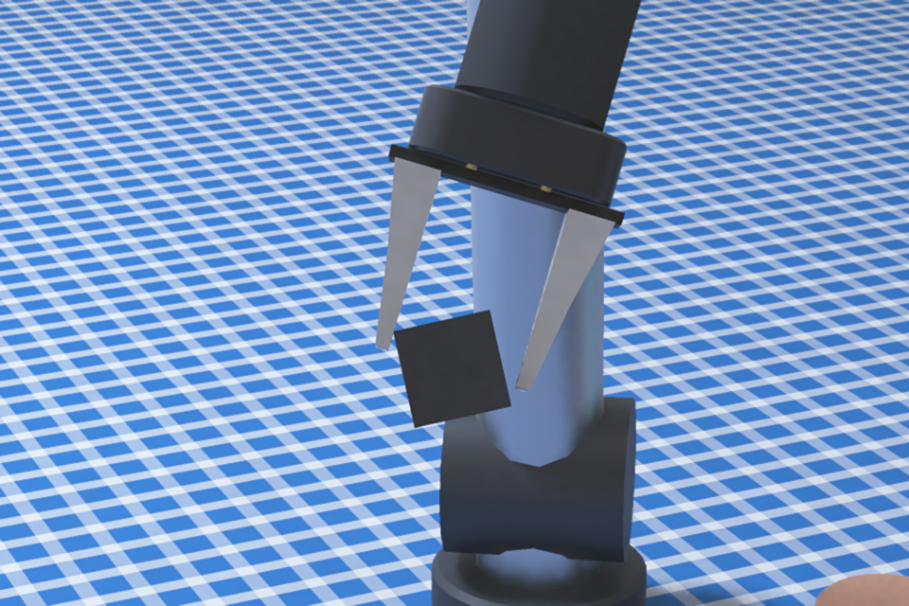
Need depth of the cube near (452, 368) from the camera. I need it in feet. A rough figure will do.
Close to 4 ft.

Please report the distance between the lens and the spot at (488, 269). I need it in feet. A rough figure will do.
The spot at (488, 269) sits about 5 ft away.

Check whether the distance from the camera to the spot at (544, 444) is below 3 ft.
no

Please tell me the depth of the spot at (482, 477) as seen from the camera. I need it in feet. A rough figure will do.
It's roughly 5 ft from the lens.

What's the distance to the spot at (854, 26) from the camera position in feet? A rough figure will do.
Looks like 10 ft.

